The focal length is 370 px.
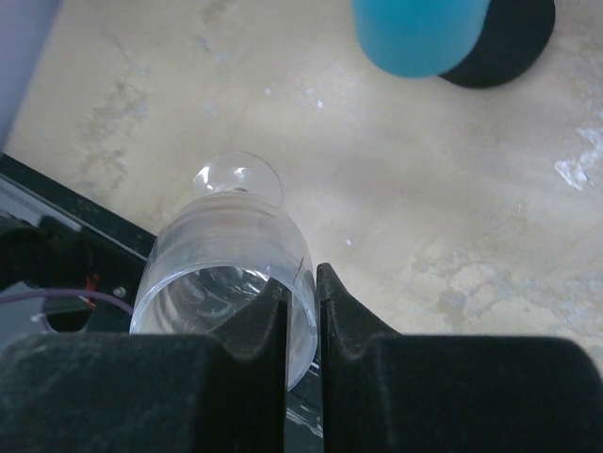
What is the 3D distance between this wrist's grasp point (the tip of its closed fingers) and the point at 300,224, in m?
0.282

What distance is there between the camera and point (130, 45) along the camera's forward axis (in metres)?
0.531

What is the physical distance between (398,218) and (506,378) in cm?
37.4

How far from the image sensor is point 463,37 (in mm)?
205

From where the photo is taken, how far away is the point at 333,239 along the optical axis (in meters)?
0.417

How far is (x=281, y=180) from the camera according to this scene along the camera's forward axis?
0.442 meters

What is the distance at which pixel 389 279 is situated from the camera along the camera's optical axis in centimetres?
39.4

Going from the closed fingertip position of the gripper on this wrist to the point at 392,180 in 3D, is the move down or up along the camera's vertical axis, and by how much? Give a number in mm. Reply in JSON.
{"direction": "up", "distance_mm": 71}

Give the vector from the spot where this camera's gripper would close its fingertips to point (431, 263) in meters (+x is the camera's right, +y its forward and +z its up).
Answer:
(0.130, 0.233, -0.017)

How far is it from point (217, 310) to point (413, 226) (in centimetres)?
27.3

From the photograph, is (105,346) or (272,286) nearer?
(105,346)

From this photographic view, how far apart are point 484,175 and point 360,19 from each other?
0.233 meters

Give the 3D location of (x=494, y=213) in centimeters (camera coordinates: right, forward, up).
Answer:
(18.7, 36.9, 1.8)

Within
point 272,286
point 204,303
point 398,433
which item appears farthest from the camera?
point 204,303

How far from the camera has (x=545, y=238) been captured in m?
0.353

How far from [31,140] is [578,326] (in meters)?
0.764

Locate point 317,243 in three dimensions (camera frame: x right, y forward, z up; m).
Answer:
(0.010, 0.421, -0.014)

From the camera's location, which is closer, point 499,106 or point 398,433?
point 398,433

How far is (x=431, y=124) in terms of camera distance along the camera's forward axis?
39.4 cm

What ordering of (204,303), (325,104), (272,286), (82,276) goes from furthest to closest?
(82,276) > (325,104) > (204,303) > (272,286)

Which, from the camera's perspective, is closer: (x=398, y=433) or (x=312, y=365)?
(x=398, y=433)

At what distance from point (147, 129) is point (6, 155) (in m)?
0.281

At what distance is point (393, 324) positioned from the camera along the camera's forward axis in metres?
0.390

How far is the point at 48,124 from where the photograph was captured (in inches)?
22.39

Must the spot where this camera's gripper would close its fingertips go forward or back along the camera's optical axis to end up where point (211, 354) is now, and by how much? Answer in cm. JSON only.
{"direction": "back", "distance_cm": 11.1}

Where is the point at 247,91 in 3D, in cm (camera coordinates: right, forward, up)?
(-7.6, 46.6, 17.7)

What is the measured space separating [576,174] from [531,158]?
41 mm
